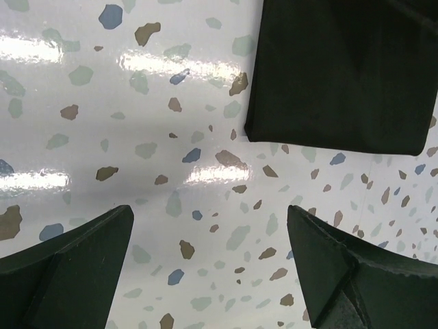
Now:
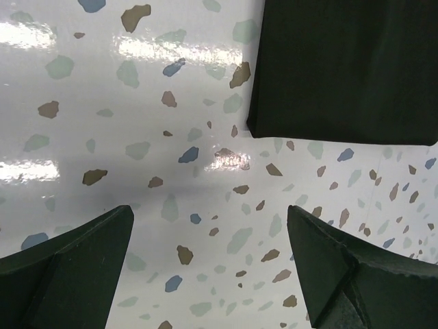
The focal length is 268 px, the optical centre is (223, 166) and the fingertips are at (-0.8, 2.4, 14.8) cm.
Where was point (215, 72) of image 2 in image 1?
[216, 81]
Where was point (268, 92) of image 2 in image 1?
[264, 100]
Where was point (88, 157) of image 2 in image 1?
[102, 155]
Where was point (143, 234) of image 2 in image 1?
[149, 227]
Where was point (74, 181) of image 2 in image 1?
[88, 176]
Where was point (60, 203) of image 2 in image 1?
[76, 196]
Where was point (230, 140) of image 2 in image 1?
[229, 143]
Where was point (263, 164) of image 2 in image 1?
[260, 165]
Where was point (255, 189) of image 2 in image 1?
[253, 189]
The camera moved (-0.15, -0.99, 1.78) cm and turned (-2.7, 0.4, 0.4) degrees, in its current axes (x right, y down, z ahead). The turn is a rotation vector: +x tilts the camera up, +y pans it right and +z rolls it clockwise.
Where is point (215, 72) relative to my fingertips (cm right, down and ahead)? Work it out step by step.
In image 1: (216, 81)
Lens distortion: small
Corrected for the turn = (216, 81) rotated by (2.7, -0.4, -0.4) degrees = (213, 67)
Shift in y = 67 - 72 = -5 px, too small to triangulate
Estimated depth ≈ 17.5 cm
Right of the camera = (x - centre x) · depth / focal length = (215 - 223) · 17.5 / 268 = -0.5 cm
Down from the camera = (y - centre y) · depth / focal length = (72 - 166) · 17.5 / 268 = -6.1 cm
Offset = (right, down, depth) - fingertips = (-0.5, -6.1, 17.5) - (-0.8, 2.4, 14.8) = (0.3, -8.5, 2.7) cm
Would closing now pinch that exact spot? no
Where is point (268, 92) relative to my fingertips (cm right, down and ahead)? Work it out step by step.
In image 1: (264, 100)
Lens distortion: small
Corrected for the turn = (264, 100) rotated by (2.7, -0.4, -0.4) degrees = (262, 86)
Shift in x = 262 - 268 = -6 px, too small to triangulate
Estimated depth ≈ 19.3 cm
Right of the camera = (x - centre x) · depth / focal length = (268 - 223) · 19.3 / 268 = 3.2 cm
Down from the camera = (y - centre y) · depth / focal length = (92 - 166) · 19.3 / 268 = -5.3 cm
Offset = (right, down, depth) - fingertips = (3.2, -5.3, 19.3) - (-0.8, 2.4, 14.8) = (4.0, -7.7, 4.5) cm
Would closing now pinch that exact spot? no
